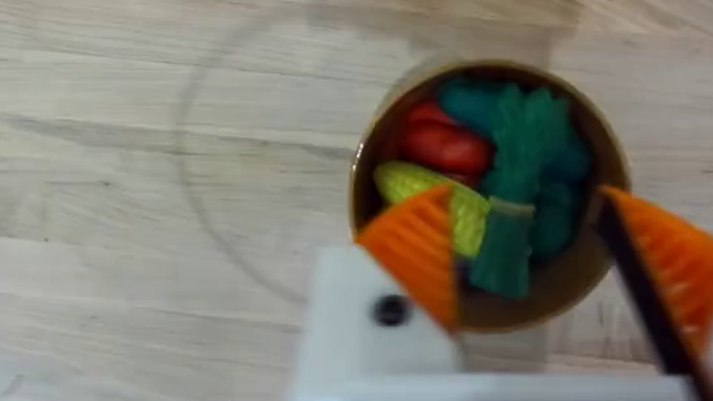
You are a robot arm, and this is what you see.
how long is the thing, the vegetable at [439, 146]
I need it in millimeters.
54 mm.
